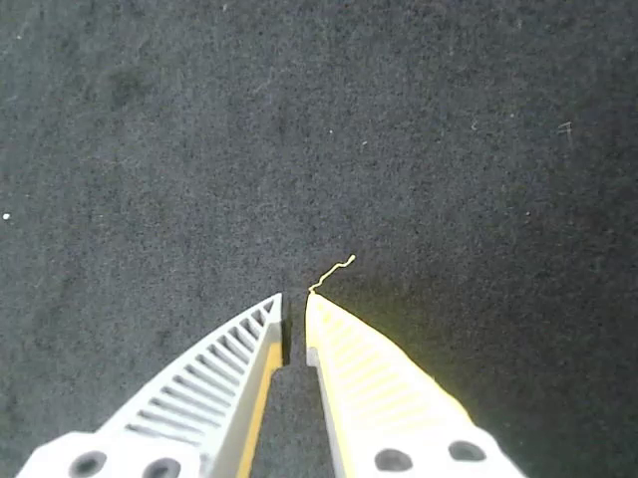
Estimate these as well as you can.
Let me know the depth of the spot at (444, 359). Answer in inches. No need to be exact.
5 inches.
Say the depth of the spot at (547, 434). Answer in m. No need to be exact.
0.12 meters.
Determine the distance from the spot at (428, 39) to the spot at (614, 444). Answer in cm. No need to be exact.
12 centimeters.
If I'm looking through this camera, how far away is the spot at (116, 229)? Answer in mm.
149 millimeters.
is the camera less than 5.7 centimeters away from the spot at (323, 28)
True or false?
False.
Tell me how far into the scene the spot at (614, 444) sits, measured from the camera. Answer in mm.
117 millimeters.
